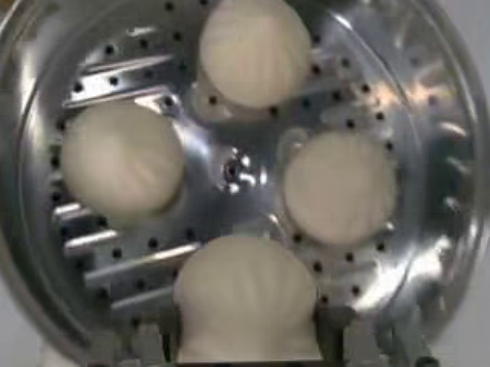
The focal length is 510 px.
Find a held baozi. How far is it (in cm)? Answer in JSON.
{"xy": [247, 298], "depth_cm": 22.7}
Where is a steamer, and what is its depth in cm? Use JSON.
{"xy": [440, 103], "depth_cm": 33.1}
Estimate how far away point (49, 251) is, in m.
0.320
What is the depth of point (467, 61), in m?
0.307
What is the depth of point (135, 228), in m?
0.334
